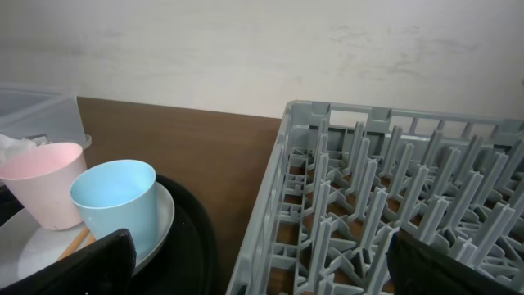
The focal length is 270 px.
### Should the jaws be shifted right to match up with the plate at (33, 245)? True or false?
False

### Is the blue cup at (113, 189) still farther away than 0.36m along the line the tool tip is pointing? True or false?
False

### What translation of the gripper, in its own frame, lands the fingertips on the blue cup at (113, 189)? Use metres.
0.161 left, then 0.091 down, then 0.170 forward

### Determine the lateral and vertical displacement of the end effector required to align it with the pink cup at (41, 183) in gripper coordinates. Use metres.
0.222 left, then 0.074 down

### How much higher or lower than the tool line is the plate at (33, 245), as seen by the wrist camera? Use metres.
0.151 down

